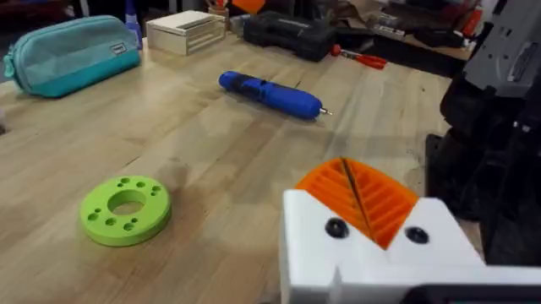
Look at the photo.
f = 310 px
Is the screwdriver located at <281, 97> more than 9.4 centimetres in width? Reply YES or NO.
NO
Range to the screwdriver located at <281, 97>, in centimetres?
55.6 centimetres
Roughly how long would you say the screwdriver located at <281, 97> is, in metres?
0.228 metres
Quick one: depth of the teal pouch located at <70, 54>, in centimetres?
52.7 centimetres
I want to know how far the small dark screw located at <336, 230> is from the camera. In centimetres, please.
11.1 centimetres
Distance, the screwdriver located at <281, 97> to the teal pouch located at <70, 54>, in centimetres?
37.0 centimetres
